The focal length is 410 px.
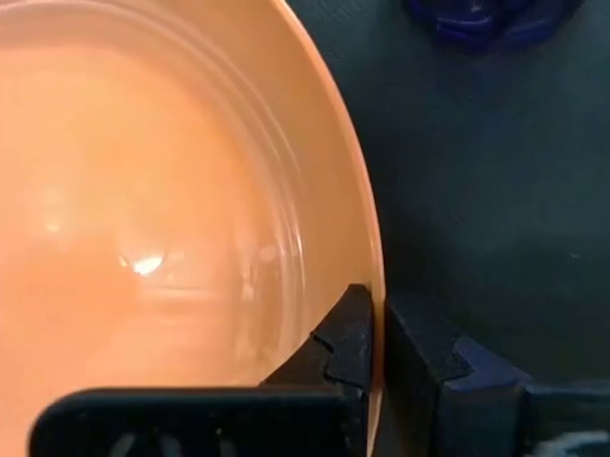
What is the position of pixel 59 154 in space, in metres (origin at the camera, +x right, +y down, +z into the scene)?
(-0.089, -0.027, 0.156)

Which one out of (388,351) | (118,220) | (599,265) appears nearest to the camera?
(388,351)

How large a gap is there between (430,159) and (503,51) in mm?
41

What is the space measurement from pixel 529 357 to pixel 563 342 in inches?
0.45

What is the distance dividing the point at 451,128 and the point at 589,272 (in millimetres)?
62

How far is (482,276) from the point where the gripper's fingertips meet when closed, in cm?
4.3

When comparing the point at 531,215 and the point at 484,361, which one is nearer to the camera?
the point at 484,361

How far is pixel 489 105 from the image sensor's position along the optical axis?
0.127 m

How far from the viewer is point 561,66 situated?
0.402 feet

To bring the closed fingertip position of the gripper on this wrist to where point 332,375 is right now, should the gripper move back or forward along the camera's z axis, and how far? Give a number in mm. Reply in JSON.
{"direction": "back", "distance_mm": 48}

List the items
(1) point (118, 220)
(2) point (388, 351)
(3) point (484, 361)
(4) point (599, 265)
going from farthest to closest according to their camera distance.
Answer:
(1) point (118, 220) > (4) point (599, 265) > (2) point (388, 351) > (3) point (484, 361)

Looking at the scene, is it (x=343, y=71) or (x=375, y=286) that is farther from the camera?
(x=343, y=71)

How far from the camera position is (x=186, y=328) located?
0.464ft

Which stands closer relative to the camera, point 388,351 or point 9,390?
point 388,351

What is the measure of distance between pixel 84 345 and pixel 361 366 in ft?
0.409

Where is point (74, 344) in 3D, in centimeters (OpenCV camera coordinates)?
(-8.2, 4.1, 15.2)

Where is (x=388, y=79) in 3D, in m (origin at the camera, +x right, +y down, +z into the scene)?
(0.028, -0.049, 0.134)

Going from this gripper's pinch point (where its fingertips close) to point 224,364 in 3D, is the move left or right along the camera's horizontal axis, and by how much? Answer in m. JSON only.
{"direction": "left", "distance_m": 0.045}

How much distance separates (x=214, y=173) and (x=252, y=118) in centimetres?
2.3

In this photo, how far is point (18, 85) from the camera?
0.158 meters

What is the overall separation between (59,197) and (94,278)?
0.033 meters

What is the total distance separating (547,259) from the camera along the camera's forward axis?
124mm

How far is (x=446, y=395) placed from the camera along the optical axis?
5.6 centimetres

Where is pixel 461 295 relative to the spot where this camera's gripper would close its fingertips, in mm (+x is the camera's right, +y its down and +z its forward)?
(31, 3, 21)

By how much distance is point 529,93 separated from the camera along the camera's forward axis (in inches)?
4.91

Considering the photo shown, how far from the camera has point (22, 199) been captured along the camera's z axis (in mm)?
159

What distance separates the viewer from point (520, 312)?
0.411 ft
